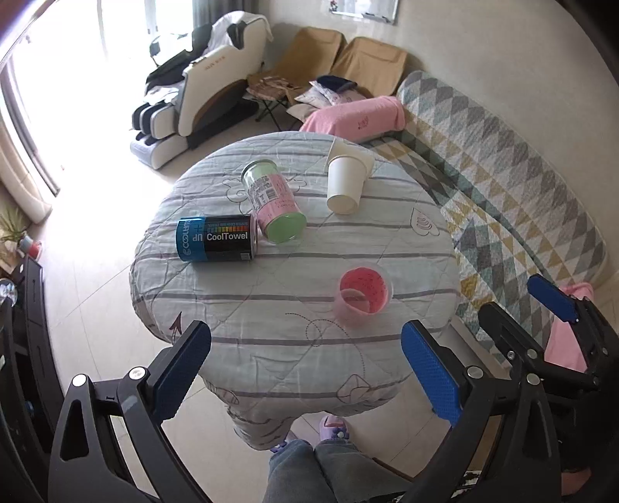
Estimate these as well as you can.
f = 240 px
The actual distance between the point at (218, 228) and the point at (157, 383) is close to 0.257 m.
Looking at the point at (397, 272) and the point at (157, 383), the one further back is the point at (397, 272).
In camera coordinates, the point at (296, 80) has a depth of 1.605 m.
The z-distance from the camera to the point at (187, 382) is 0.083 m.
The z-distance from the camera to the point at (206, 100) is 1.351 m.
